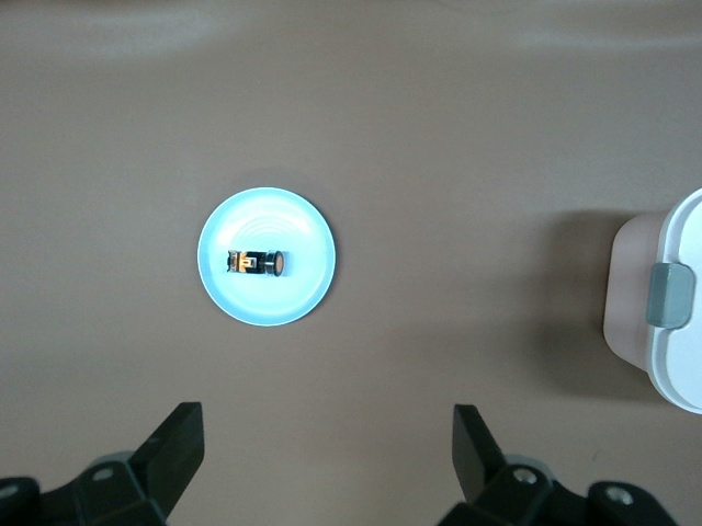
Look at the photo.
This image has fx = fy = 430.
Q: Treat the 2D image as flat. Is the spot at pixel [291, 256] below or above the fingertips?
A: In the 2D image, the spot at pixel [291, 256] is above the fingertips.
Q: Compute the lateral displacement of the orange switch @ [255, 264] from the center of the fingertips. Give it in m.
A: 0.119 m left to line up with the orange switch @ [255, 264].
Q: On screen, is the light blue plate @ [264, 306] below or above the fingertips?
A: The light blue plate @ [264, 306] appears above the fingertips in the frame.
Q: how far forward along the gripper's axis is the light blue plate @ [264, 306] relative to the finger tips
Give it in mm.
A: 423 mm or so.
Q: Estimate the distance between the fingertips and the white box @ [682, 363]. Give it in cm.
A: About 43.0 cm.
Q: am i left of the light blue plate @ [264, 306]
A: Nope
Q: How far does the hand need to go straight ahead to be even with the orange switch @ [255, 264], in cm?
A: That'd be 39.1 cm.
